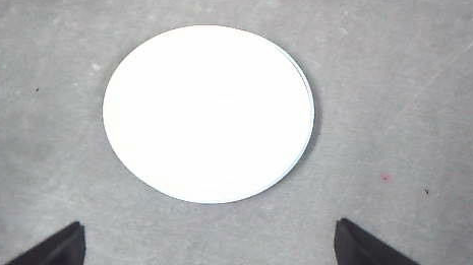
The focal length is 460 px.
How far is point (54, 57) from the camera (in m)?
0.531
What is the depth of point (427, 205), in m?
0.423
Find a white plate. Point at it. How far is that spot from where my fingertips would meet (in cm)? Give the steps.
Where the fingertips would meet: at (213, 235), depth: about 12.3 cm
White plate: at (209, 107), depth: about 48.6 cm
Forward = object depth - fingertip depth = 48.6 - 12.3 = 36.3 cm
Right of the fingertips: about -0.2 cm
Down from the fingertips: about -4.9 cm
Total distance = sqrt(forward^2 + right^2 + down^2) = sqrt(36.3^2 + (-0.2)^2 + (-4.9)^2) = 36.6 cm
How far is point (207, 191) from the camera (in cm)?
43.4
